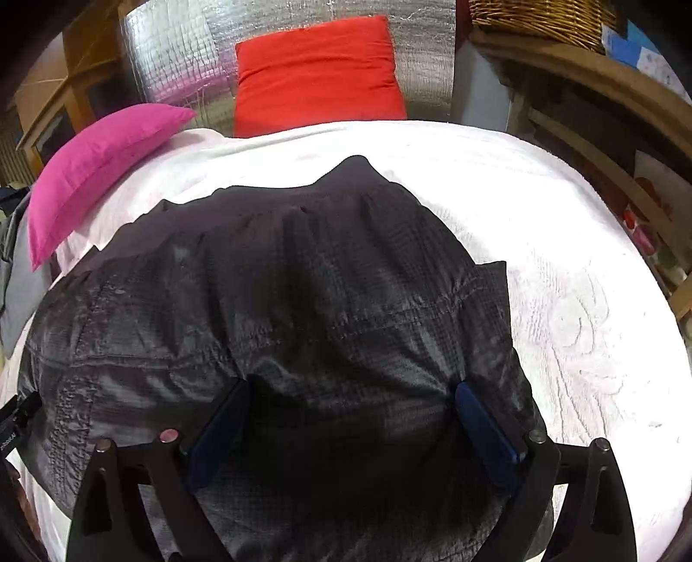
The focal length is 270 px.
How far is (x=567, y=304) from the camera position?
6.39 inches

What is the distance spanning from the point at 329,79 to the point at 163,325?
0.60 meters

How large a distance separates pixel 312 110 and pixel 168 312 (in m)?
0.52

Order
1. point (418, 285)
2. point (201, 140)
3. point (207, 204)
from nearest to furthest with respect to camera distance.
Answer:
point (418, 285) → point (207, 204) → point (201, 140)

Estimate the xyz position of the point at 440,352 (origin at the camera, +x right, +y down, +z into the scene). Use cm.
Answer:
(4.0, 2.1, 11.4)

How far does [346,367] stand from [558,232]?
0.844ft

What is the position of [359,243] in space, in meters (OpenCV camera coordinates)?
(0.005, -0.033, 0.143)

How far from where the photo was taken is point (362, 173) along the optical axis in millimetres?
236

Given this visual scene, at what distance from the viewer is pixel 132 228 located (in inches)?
8.31

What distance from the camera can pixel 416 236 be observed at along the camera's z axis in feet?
0.47

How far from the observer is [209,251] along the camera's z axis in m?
0.15

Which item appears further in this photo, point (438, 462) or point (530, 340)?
point (530, 340)

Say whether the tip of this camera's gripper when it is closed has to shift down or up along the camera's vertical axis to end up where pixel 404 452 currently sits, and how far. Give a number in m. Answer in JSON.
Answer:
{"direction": "down", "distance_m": 0.026}

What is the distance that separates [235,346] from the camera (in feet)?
0.39

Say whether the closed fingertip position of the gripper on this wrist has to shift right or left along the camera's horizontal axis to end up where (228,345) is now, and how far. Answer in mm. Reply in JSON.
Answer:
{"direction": "left", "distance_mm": 60}

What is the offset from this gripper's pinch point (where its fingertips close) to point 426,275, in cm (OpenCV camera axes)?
(3.7, -5.1, 0.0)

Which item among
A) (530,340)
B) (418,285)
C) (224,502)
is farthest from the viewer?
(530,340)

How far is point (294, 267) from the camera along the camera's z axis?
136mm

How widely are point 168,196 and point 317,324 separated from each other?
1.291 feet

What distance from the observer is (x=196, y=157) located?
351 millimetres

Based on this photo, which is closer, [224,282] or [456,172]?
[224,282]

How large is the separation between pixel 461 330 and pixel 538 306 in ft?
0.34

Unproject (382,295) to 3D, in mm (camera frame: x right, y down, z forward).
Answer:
(15, -4, 125)

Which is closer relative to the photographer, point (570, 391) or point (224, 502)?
point (224, 502)

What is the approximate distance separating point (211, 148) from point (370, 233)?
1.343ft

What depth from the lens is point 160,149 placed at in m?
0.34

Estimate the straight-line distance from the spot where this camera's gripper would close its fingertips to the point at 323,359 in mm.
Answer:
22
